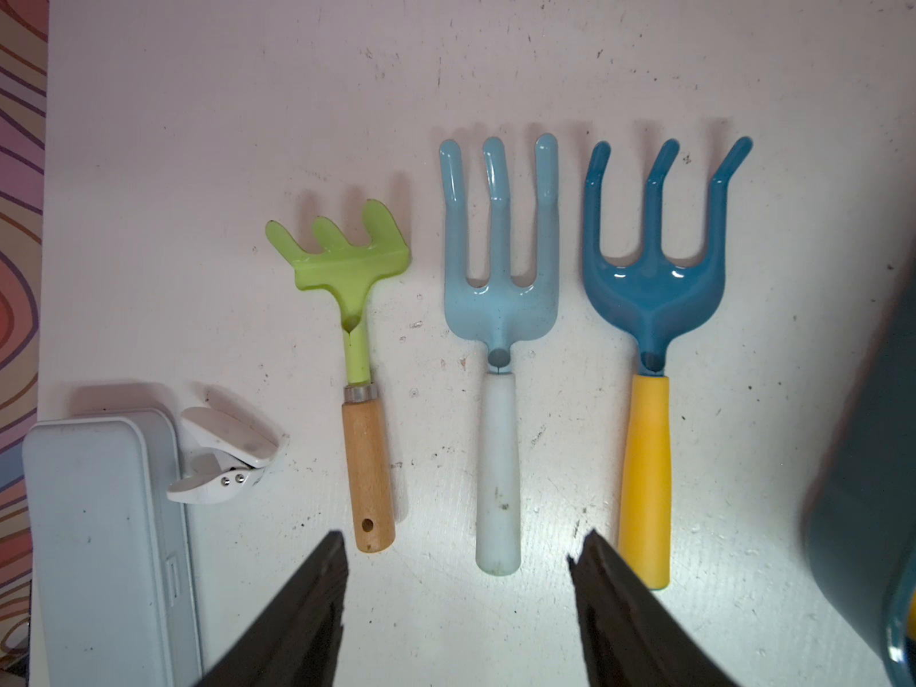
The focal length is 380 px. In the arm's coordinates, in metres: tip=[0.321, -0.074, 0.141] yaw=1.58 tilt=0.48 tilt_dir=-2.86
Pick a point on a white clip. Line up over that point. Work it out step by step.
White clip: pixel (246, 451)
Where the gripper would land: (487, 435)
Error right in the picture: about -0.142 m
Error up in the picture: about -0.014 m
Picture right, in the arm's axes = (cos(yaw), sin(yaw)) = (cos(1.58), sin(1.58)) = (-0.009, 1.000)
Picture up, in the arm's axes = (-sin(yaw), cos(yaw)) = (-1.000, -0.009)
Move = error right * picture right + error up * picture up = -0.142 * (-0.009, 1.000) + (-0.014) * (-1.000, -0.009) = (0.015, -0.142) m
New position = tip + move = (0.321, -0.074) + (0.015, -0.142) = (0.336, -0.216) m
Length of the move = sqrt(0.015^2 + (-0.142)^2) = 0.143 m
Lined up before moving (within 0.02 m)? 0.143 >= 0.02, so no
